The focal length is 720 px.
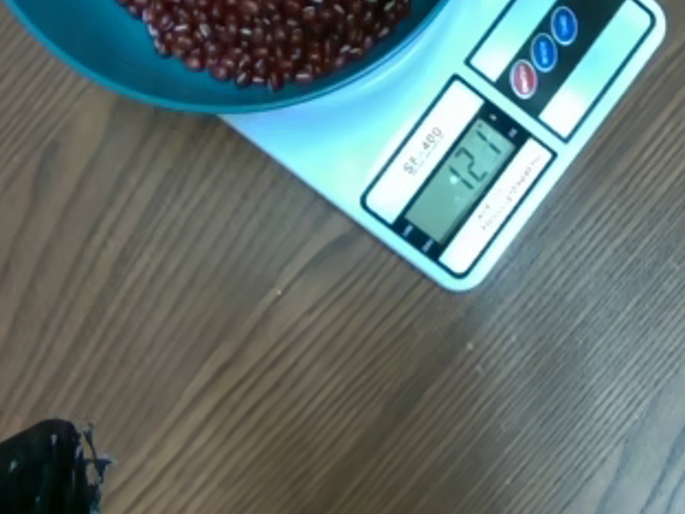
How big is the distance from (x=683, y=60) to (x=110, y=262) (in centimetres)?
27.1

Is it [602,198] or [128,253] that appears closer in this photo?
[602,198]

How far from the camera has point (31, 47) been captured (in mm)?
334

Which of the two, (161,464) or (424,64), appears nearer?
(424,64)

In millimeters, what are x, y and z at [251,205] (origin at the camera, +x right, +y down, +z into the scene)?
(-39, -23, 323)

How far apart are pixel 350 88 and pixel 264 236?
0.249ft

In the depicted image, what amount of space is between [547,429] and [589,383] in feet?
0.090

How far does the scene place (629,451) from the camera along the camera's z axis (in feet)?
1.004

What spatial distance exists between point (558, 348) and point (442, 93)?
0.401ft

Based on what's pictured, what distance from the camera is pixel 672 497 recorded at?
0.304 metres

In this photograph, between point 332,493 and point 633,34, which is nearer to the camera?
point 633,34

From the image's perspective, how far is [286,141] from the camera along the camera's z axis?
11.84 inches

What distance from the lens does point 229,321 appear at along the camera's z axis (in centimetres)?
32.6

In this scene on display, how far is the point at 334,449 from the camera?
32.2cm

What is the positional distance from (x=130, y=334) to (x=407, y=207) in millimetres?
136

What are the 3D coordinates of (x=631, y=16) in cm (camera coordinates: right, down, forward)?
(12.2, -10.2, 28.4)

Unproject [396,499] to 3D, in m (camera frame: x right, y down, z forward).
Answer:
(0.024, 0.106, 0.319)

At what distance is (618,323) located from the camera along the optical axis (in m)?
0.305

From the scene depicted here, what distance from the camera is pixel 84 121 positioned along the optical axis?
33.1 centimetres

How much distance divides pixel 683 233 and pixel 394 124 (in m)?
0.138

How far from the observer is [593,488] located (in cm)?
30.8
